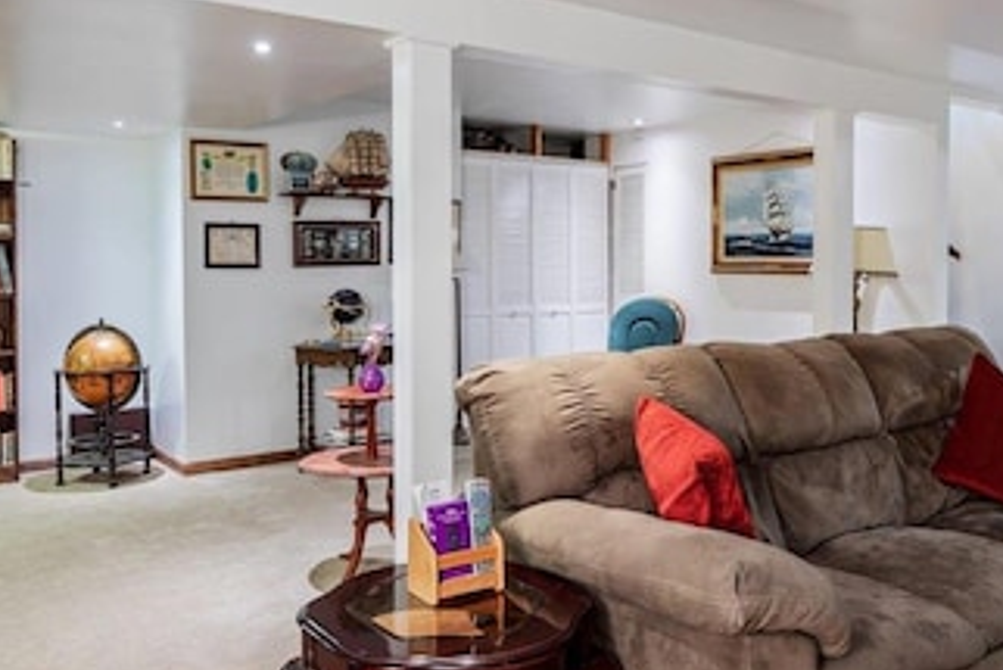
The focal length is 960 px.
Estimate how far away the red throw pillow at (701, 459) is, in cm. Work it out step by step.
Edge pixels: (642, 397), (752, 537)
Real size ~ 42.4 cm
Size in the image = sqrt((752 - 642)**2 + (537 - 397)**2) = 178 px
Distance = focal length * real size / size in the image = 960 * 42.4 / 178 = 228.7 cm
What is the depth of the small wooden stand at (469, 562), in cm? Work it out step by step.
Edge pixels: (406, 562), (506, 562)
Real size ~ 20.3 cm
Size in the image = 506 - 406 = 100 px
Distance = focal length * real size / size in the image = 960 * 20.3 / 100 = 194.9 cm
